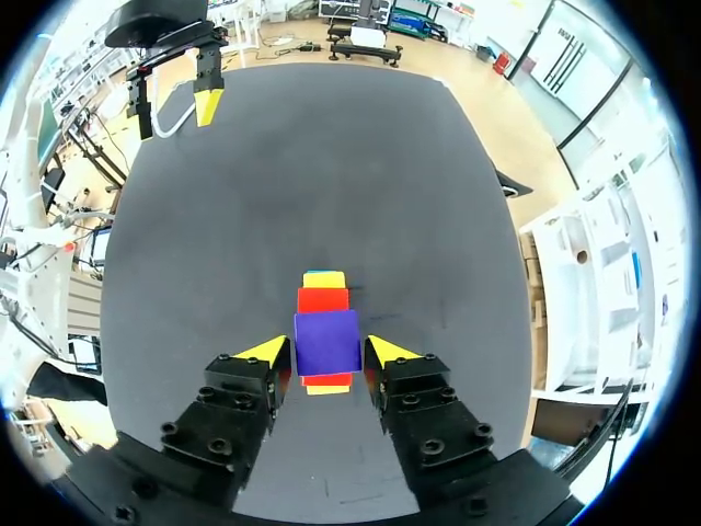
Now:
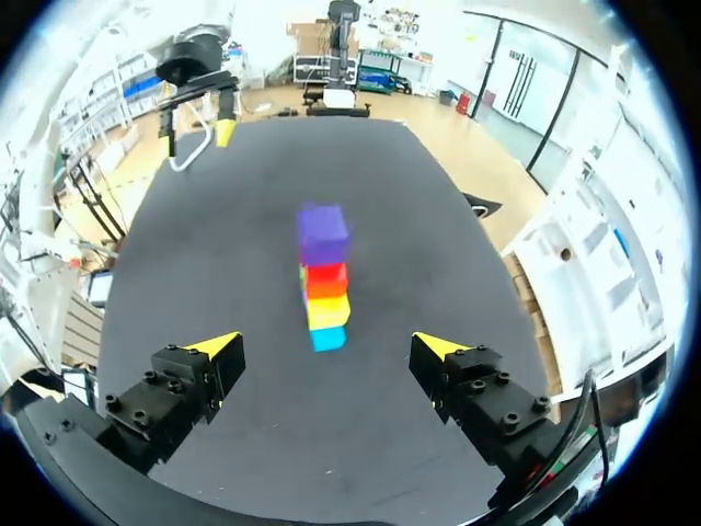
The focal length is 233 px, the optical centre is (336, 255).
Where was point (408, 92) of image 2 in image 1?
[443, 40]
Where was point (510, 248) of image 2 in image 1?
[529, 227]
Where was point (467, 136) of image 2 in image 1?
[500, 98]
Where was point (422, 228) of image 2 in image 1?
[452, 238]
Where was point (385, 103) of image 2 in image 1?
[417, 48]
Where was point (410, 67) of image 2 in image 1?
[448, 16]
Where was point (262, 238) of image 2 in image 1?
[262, 238]
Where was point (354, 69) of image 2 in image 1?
[386, 10]
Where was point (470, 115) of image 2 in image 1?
[507, 76]
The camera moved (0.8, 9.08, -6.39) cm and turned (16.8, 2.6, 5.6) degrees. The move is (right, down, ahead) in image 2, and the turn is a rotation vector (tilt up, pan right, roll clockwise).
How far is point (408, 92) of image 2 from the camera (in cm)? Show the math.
Same point in image 1: (443, 40)
Lens distortion: too large to triangulate
Depth ≈ 307.8 cm
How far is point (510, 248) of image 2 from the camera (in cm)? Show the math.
Same point in image 1: (529, 227)
Lens distortion: too large to triangulate
Depth ≈ 126.0 cm
